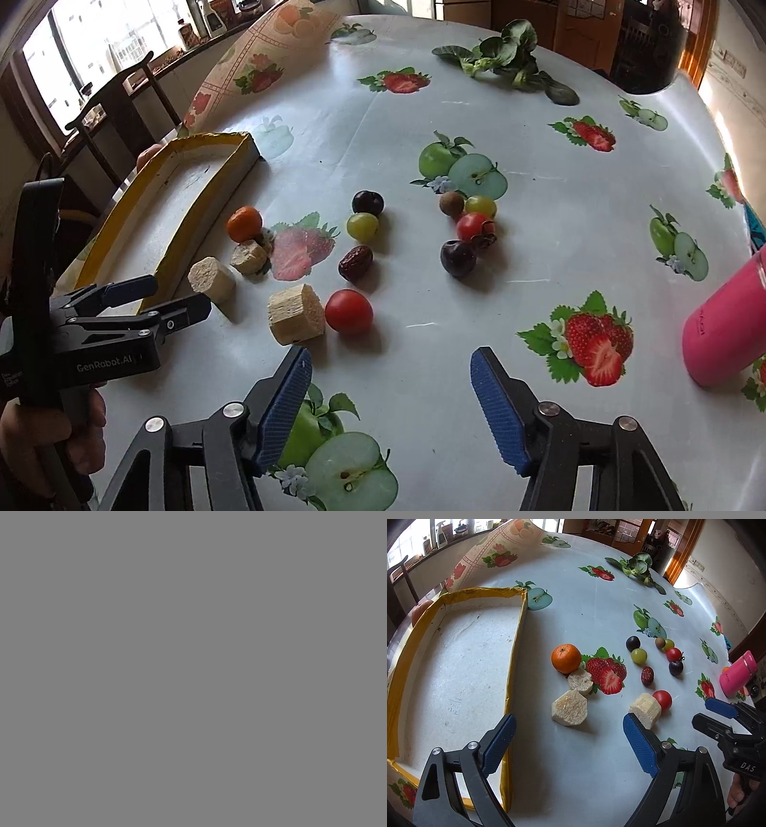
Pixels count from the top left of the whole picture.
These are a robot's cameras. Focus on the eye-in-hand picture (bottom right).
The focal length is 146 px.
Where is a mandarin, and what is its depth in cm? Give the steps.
Pixel: (566, 658)
Edges: (559, 645), (573, 671)
Size in the image = √((573 − 559)² + (671 − 645)²) = 30 px
Actual size ≈ 3.5 cm
Distance = focal length × actual size ÷ size in the image = 146 × 3.5 ÷ 30 = 17.0 cm
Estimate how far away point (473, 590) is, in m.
0.183
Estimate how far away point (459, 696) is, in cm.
14.1
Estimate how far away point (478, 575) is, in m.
0.236
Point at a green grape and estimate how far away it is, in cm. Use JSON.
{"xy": [638, 656], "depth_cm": 19.9}
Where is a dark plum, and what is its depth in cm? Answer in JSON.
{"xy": [633, 642], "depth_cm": 20.6}
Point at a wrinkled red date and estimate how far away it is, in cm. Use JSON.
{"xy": [647, 675], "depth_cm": 18.4}
